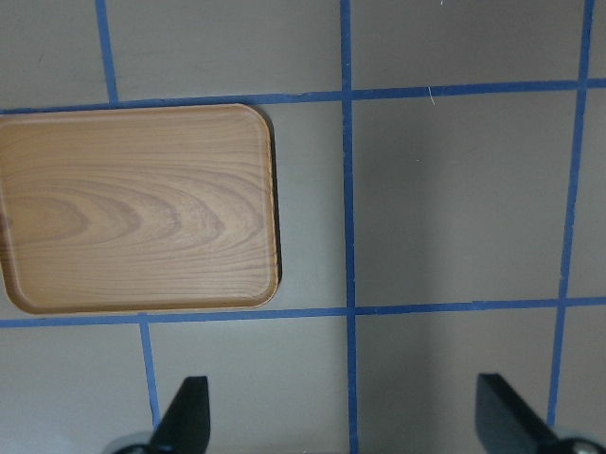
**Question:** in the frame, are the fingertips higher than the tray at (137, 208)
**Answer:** no

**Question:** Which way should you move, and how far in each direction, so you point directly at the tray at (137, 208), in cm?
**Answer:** left: 19.6, up: 4.5

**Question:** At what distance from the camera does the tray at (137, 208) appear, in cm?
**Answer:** 47.8

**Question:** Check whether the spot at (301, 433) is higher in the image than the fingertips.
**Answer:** no

